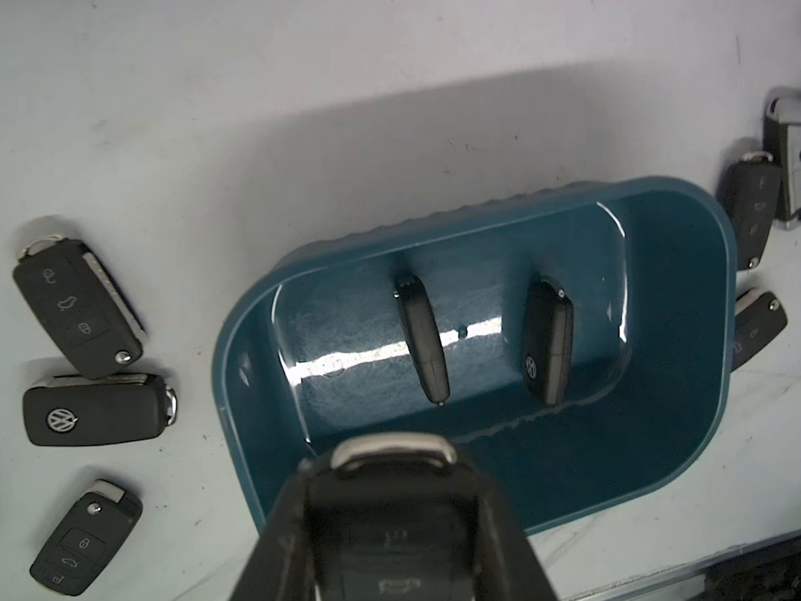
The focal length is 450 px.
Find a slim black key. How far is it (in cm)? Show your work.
Pixel: (82, 545)
Opposite edges: (49, 588), (124, 490)
Size in the image = √((124 - 49)² + (588 - 490)²) = 123 px
Real size ≈ 6.8 cm
Depth = focal length × real size / size in the image = 450 × 6.8 / 123 = 24.9 cm
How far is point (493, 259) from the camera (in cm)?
25.3
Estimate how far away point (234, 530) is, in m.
0.28
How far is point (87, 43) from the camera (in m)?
0.19
